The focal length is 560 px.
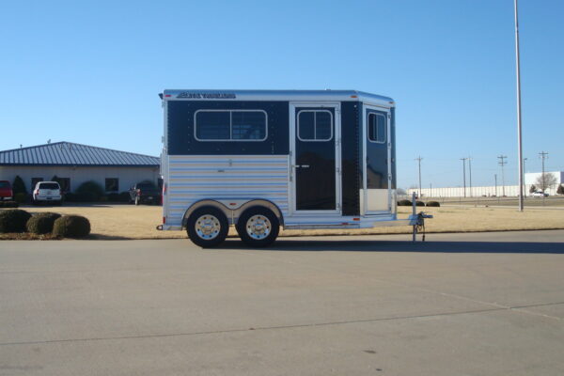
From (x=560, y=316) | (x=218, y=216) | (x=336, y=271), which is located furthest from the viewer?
(x=218, y=216)

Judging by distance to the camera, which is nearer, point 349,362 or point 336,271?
point 349,362

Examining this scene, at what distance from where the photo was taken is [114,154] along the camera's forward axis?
51281 millimetres

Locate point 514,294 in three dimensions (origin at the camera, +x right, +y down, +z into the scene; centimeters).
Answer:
(321, 147, 773)

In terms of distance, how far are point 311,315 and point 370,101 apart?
8.14 meters

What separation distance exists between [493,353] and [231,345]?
241 centimetres

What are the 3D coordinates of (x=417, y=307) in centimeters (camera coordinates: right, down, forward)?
(166, 147, 684)

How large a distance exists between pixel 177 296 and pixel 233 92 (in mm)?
6761

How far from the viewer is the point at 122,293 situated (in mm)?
7641

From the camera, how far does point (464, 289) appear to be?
26.4ft

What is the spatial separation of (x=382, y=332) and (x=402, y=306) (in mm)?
1226

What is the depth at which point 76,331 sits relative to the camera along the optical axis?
571 centimetres

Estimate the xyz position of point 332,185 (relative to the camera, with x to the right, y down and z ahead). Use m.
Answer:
(1.19, -0.06, 13.30)

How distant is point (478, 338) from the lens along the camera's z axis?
557cm

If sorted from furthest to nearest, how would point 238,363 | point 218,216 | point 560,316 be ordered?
point 218,216 > point 560,316 > point 238,363

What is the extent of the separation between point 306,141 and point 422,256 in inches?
148

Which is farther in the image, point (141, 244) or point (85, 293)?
point (141, 244)

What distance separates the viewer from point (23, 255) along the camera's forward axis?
1171 centimetres

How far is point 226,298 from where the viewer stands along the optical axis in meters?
7.37

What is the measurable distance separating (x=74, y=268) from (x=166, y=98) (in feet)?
16.0

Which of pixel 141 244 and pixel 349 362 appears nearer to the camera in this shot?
pixel 349 362

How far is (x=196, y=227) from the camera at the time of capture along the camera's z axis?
1305cm

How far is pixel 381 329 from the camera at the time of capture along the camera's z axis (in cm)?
586
